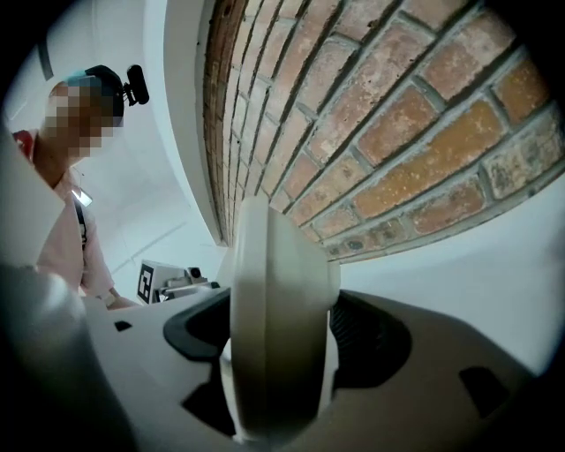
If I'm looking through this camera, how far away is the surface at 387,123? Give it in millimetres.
The depth is 107 millimetres.
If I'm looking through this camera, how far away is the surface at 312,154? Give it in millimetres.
The depth is 207 millimetres.
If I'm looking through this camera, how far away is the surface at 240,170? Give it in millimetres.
The depth is 422 millimetres.
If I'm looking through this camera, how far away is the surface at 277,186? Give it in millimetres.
The depth is 324 millimetres.
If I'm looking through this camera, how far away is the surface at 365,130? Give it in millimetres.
The depth is 131 millimetres.
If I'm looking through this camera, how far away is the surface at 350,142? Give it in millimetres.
The depth is 153 millimetres.
